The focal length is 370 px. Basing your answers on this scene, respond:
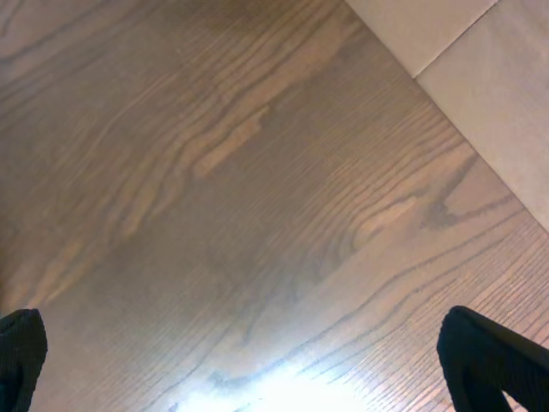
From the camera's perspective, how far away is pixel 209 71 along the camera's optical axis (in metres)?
0.44

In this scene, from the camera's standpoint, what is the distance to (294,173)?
0.44 meters

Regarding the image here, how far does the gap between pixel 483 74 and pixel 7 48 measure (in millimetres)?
533

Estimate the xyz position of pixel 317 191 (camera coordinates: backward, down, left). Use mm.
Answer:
(-440, -17, -49)

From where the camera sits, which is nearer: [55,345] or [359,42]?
[55,345]

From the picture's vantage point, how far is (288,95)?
17.52 inches

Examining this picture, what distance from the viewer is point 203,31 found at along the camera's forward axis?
44.3cm

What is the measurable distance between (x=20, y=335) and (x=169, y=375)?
1.241 feet

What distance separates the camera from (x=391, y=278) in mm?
440

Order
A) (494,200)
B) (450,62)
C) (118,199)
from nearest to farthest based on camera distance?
(450,62) → (118,199) → (494,200)

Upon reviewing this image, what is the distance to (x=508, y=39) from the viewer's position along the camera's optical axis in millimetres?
324

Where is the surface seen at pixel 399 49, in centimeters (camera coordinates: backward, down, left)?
(-44.3, -18.2, -14.5)

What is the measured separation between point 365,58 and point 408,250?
233mm

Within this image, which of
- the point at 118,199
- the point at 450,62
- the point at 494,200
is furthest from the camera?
the point at 494,200

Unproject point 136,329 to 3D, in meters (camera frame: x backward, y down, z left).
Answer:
(-0.415, 0.142, 0.159)

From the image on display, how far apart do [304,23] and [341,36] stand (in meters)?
0.05

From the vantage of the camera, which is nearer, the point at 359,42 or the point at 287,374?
the point at 287,374

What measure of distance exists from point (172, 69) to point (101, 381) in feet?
1.23

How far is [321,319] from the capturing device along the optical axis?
431 millimetres

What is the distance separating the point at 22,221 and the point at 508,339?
48.1cm

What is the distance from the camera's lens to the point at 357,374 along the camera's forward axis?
0.43m

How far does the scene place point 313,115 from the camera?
44.6 cm

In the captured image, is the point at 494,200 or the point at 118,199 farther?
the point at 494,200
